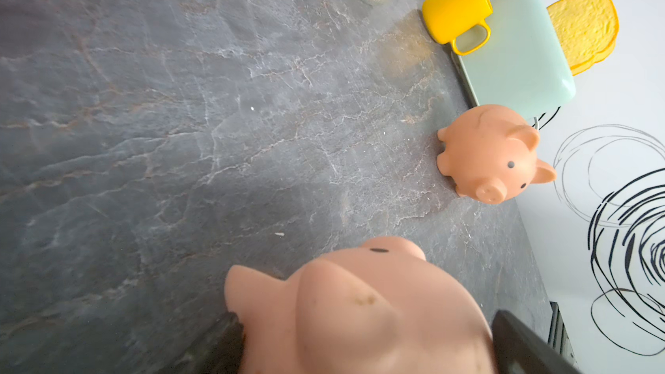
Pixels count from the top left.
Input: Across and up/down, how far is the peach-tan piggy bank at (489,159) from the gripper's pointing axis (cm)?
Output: right 13.6 and down 3.6
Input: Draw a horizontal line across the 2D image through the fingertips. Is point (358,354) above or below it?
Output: below
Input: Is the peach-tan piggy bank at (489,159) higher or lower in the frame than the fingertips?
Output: higher
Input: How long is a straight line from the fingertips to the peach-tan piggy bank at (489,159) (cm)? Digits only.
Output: 24.3
